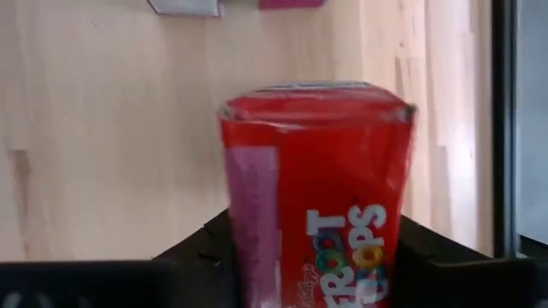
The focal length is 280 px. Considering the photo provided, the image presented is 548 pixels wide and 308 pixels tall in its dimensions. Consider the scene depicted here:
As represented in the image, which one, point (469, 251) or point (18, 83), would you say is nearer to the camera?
point (469, 251)

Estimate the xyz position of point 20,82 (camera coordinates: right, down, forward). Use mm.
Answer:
(-148, -42, 159)

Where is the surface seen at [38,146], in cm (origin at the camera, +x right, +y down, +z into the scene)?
(-14.1, -0.5, 16.2)

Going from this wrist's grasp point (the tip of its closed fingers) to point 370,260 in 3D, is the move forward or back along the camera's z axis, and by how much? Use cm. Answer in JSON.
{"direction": "back", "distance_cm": 5.1}

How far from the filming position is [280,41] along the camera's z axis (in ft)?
0.589

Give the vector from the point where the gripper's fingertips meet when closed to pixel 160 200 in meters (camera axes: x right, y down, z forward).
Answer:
(-0.085, 0.011, 0.068)

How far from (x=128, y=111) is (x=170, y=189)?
0.179 ft

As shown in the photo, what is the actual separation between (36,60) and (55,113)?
0.032m

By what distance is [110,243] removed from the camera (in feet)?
0.574

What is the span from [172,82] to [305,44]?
0.089 m

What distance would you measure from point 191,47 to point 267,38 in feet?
0.159

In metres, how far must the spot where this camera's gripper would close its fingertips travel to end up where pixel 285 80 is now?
0.099

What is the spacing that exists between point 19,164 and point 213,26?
142mm

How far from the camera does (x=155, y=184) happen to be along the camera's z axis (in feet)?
0.576

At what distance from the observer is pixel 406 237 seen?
67 mm

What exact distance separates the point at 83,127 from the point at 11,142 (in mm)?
39

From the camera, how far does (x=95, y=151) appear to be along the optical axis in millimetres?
167

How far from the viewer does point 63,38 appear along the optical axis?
0.530 ft

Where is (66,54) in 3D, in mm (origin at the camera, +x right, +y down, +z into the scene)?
(-124, -59, 162)

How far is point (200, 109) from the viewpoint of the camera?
17.4 cm

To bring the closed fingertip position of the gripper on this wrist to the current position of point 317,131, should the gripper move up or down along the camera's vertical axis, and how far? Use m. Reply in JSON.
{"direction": "up", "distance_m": 0.023}

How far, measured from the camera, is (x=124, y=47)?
0.547ft

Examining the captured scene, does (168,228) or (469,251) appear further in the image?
(168,228)

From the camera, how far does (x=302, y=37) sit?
0.597 feet

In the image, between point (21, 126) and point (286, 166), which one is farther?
point (21, 126)
